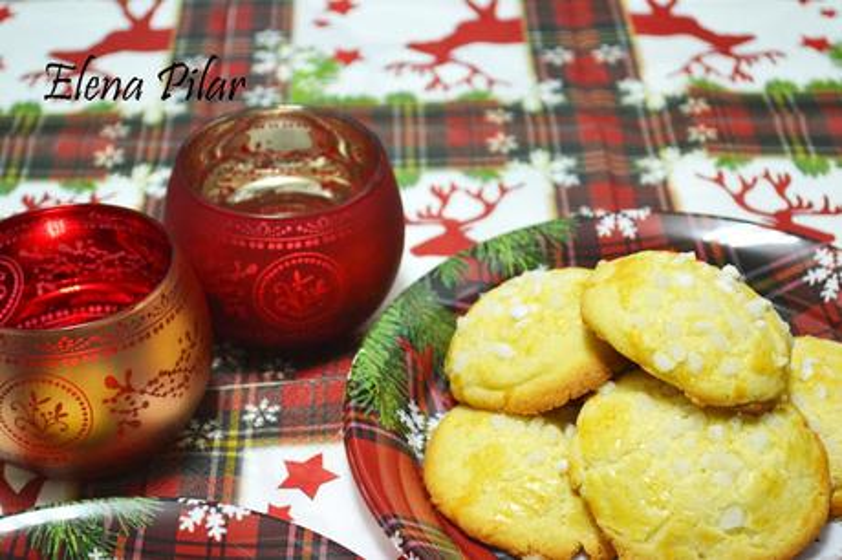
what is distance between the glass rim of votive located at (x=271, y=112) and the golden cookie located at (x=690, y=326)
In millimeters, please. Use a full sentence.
The distance separating the glass rim of votive located at (x=271, y=112) and the golden cookie located at (x=690, y=326) is roughly 205 mm.
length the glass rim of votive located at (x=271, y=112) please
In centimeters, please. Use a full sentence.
In real life, the glass rim of votive located at (x=271, y=112) is about 7.8 cm long.
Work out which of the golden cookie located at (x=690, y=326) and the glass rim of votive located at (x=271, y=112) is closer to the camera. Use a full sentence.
From the camera's viewpoint, the closer of the golden cookie located at (x=690, y=326) and the glass rim of votive located at (x=271, y=112) is the golden cookie.
